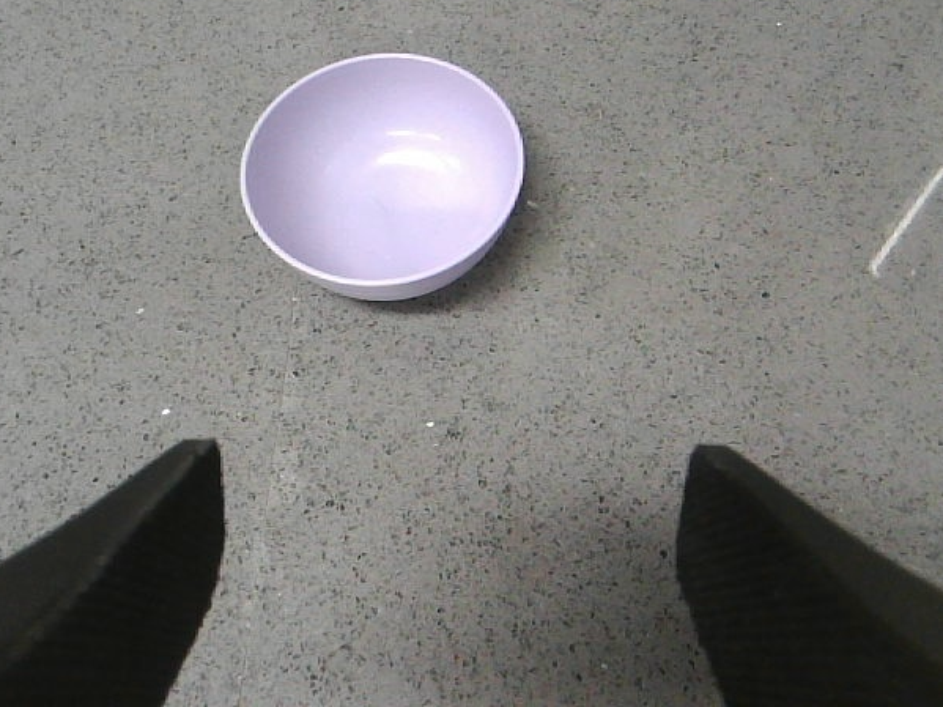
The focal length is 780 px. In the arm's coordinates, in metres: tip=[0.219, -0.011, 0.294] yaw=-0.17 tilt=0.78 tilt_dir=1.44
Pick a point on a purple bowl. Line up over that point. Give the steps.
Purple bowl: at (384, 162)
Spot straight below the gripper: (469, 594)
Gap right in the image ~ -0.046 m
Gap up in the image ~ 0.218 m
Image right, in the arm's axes = (cos(yaw), sin(yaw)) = (cos(-0.17), sin(-0.17)) = (0.986, -0.169)
Image up, in the arm's axes = (-sin(yaw), cos(yaw)) = (0.169, 0.986)
Move = gap right * image right + gap up * image up = -0.046 * (0.986, -0.169) + 0.218 * (0.169, 0.986) = (-0.009, 0.223) m
Target = tip + move = (0.219, -0.011) + (-0.009, 0.223) = (0.210, 0.212) m
Length of the move = sqrt((-0.009)**2 + 0.223**2) = 0.223 m
Lined up to begin with (within 0.02 m)? 0.223 >= 0.02, so no
